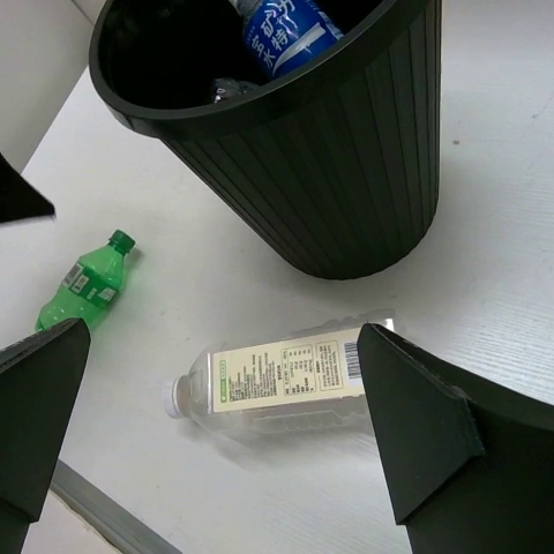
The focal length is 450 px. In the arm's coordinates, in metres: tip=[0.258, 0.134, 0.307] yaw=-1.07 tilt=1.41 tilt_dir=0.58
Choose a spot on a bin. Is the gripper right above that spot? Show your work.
Bin: at (322, 156)
Where the gripper would land: (383, 454)
Gap right in the image ≈ 0.021 m, after correcting for the viewing angle (in raw pixels, the point is left of the landing spot)
Gap up in the image ≈ 0.145 m
Image right, in the arm's axes = (cos(yaw), sin(yaw)) = (cos(-1.07), sin(-1.07)) = (0.480, -0.877)
Image up, in the arm's axes = (-sin(yaw), cos(yaw)) = (0.877, 0.480)
Move = gap right · image right + gap up · image up = 0.021 · (0.480, -0.877) + 0.145 · (0.877, 0.480) = (0.137, 0.051) m
New position = tip + move = (0.258, 0.134) + (0.137, 0.051) = (0.395, 0.185) m
Length of the move = √(0.137² + 0.051²) = 0.146 m
Lined up (within 0.02 m)? 0.146 ≥ 0.02, so no
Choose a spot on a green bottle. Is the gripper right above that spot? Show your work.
Green bottle: at (88, 291)
Where the gripper would land: (383, 454)
Gap right in the image ≈ -0.316 m
Gap up in the image ≈ 0.199 m
Image right, in the arm's axes = (cos(yaw), sin(yaw)) = (cos(-1.07), sin(-1.07)) = (0.480, -0.877)
Image up, in the arm's axes = (-sin(yaw), cos(yaw)) = (0.877, 0.480)
Move = gap right · image right + gap up · image up = -0.316 · (0.480, -0.877) + 0.199 · (0.877, 0.480) = (0.023, 0.373) m
New position = tip + move = (0.258, 0.134) + (0.023, 0.373) = (0.281, 0.507) m
Length of the move = √(0.023² + 0.373²) = 0.374 m
Lined up (within 0.02 m)? 0.374 ≥ 0.02, so no
